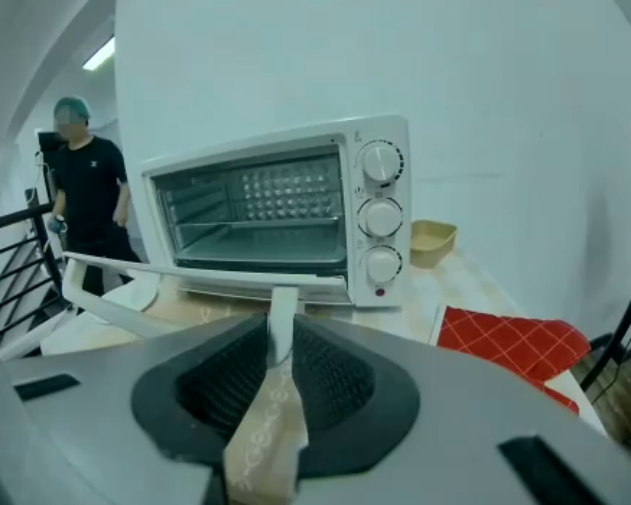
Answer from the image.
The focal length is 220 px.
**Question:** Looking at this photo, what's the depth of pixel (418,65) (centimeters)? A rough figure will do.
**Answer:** It's about 44 centimeters away.

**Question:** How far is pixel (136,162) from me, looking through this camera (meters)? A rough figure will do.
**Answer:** About 0.70 meters from the camera.

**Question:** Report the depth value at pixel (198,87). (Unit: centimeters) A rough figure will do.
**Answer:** It's roughly 53 centimeters from the lens.

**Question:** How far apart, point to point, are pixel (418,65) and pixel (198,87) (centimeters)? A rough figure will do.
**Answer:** Looks like 70 centimeters.

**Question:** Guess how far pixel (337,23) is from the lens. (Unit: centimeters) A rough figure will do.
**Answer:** That's 41 centimeters.

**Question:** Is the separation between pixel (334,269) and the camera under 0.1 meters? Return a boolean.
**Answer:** False

